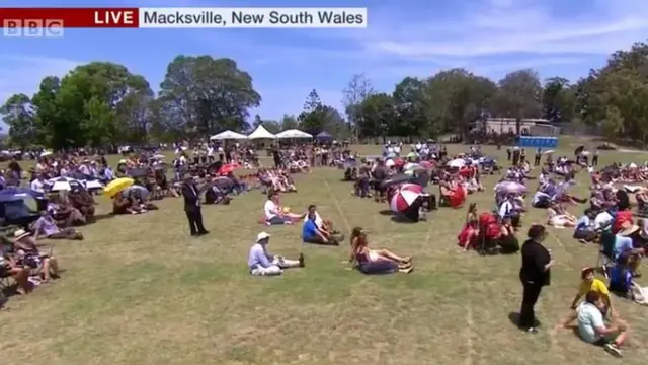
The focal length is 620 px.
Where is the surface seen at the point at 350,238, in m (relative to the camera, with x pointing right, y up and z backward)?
(0.64, -1.33, -14.62)

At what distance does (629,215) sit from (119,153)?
2607 inches

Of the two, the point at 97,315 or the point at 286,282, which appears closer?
the point at 97,315

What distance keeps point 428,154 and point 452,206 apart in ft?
65.2

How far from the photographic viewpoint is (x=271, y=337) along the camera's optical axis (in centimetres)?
873

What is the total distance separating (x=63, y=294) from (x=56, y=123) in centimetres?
7451

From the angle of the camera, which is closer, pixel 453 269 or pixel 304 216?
pixel 453 269

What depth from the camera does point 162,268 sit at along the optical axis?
1303 cm

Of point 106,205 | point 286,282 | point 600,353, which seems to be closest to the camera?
point 600,353

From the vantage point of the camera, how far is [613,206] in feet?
53.8

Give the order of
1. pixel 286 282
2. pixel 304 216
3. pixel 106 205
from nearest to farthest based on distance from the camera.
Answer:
pixel 286 282 < pixel 304 216 < pixel 106 205

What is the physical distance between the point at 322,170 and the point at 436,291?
28.7 meters

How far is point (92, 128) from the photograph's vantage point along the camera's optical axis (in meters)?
78.2

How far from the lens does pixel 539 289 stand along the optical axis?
28.7 feet

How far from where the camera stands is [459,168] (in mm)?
29094

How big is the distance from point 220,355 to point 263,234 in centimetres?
441

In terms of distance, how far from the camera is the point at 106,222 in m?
19.2

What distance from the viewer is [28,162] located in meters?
53.8

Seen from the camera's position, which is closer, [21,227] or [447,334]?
[447,334]

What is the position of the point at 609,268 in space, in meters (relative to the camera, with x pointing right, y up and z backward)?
(5.25, -1.58, -11.36)

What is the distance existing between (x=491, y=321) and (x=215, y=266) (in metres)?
6.13

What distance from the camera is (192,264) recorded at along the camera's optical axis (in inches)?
525

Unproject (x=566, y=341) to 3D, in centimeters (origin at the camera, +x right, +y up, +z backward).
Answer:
(336, -219, -854)
